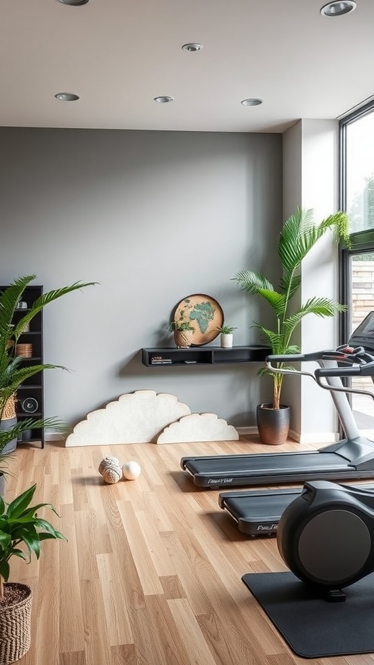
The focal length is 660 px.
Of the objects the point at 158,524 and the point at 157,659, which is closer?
the point at 157,659

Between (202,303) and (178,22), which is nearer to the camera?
(178,22)

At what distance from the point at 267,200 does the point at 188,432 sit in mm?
2385

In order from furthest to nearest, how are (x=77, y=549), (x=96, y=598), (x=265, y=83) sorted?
(x=265, y=83) → (x=77, y=549) → (x=96, y=598)

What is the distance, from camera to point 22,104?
5266 mm

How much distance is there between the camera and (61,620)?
277 centimetres

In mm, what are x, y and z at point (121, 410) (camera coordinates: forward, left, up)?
(6153, 609, -726)

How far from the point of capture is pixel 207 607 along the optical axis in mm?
2887

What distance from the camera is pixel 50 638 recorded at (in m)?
2.63

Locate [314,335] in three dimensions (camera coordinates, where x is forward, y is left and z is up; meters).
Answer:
(6.08, -1.17, -0.03)

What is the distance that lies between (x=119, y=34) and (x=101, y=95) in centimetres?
120

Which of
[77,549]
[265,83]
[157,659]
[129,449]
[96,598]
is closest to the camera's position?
[157,659]

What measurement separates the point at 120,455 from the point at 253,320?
1.86 metres

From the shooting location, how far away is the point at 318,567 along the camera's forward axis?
9.41 ft

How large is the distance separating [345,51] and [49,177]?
2.94 m

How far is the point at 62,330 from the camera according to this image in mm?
6122

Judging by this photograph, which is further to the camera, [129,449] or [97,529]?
[129,449]

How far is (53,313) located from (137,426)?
1304mm

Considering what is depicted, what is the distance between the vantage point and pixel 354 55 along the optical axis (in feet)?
14.1

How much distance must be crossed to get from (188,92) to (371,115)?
5.12ft

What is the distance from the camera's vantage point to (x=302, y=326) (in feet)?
19.9

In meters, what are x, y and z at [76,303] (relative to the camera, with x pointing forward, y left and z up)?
(6.14, 1.02, 0.27)

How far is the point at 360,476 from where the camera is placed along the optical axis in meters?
4.79
